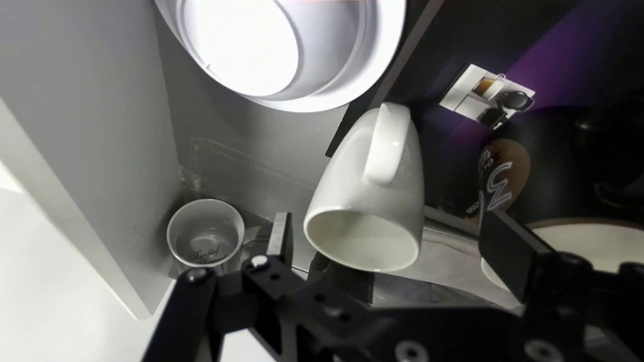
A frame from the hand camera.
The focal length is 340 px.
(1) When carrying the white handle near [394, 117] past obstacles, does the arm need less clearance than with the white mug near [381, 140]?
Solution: yes
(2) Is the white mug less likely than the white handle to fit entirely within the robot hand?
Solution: yes
